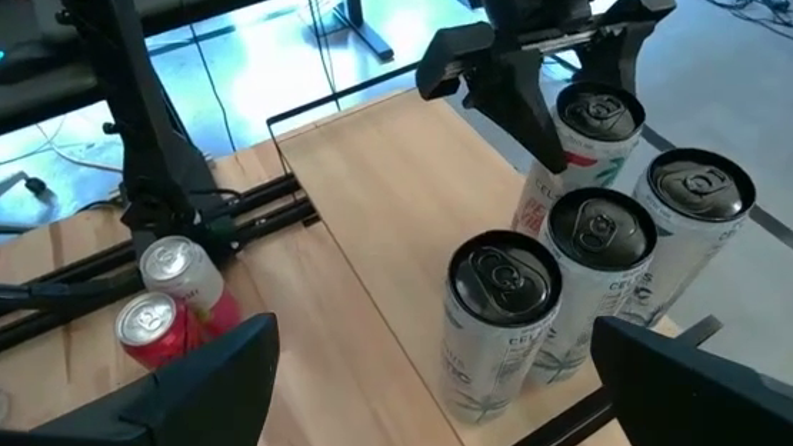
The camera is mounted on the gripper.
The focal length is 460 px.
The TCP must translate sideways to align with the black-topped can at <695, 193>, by 146mm right.
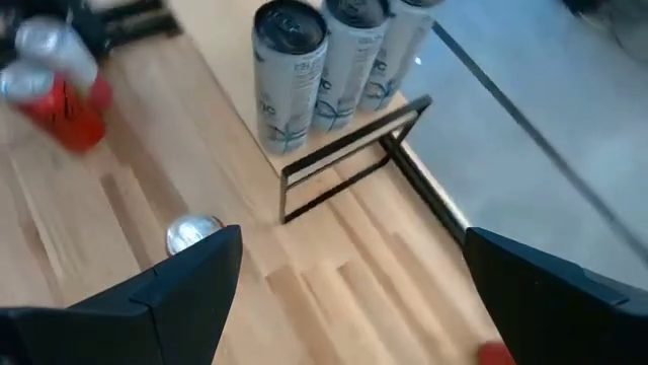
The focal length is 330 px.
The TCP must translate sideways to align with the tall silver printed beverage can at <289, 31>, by 41mm left.
